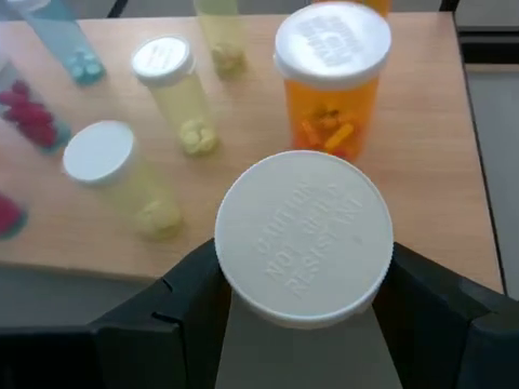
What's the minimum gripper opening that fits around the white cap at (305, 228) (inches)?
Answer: 1.7
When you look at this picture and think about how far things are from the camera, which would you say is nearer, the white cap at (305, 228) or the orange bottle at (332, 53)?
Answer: white cap
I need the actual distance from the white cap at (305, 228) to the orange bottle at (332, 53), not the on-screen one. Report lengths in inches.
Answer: 2.9
